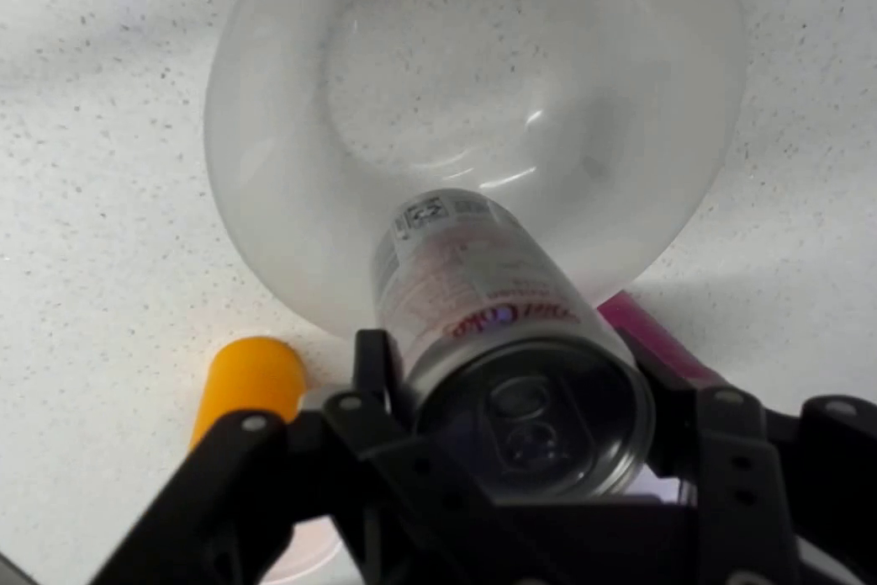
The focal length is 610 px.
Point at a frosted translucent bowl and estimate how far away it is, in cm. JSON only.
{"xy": [552, 103], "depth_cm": 30.8}
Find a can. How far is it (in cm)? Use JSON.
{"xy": [526, 394], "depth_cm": 13.7}
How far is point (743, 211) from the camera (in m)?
0.372
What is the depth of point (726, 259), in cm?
39.3
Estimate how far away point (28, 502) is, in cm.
43.3
